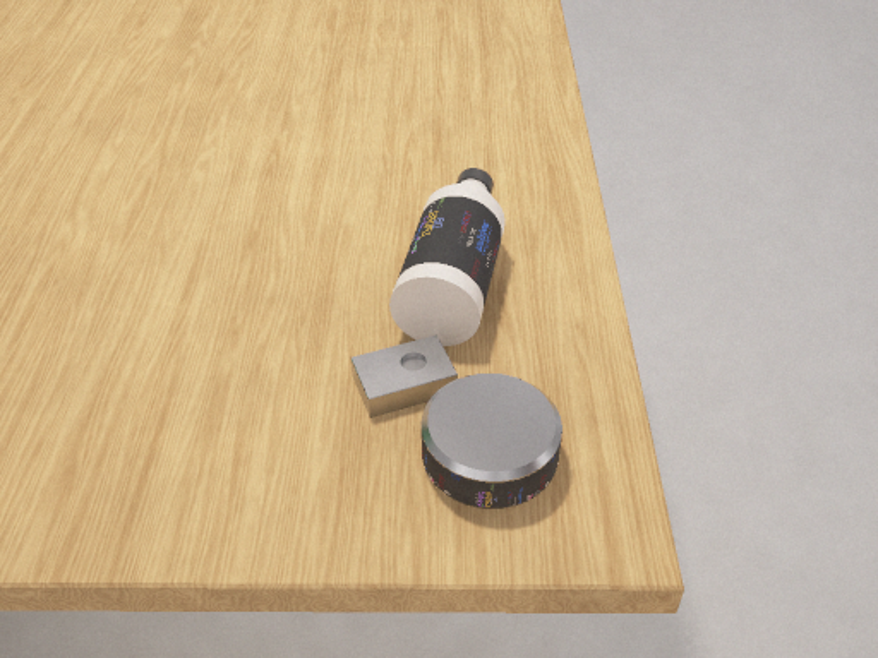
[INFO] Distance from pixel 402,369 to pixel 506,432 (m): 0.095m
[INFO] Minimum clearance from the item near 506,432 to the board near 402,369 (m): 0.014m
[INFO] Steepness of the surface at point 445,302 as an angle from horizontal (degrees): 90°
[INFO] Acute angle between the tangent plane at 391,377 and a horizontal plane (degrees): 0°
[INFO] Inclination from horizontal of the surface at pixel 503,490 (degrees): 90°
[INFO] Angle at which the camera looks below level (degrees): 44°
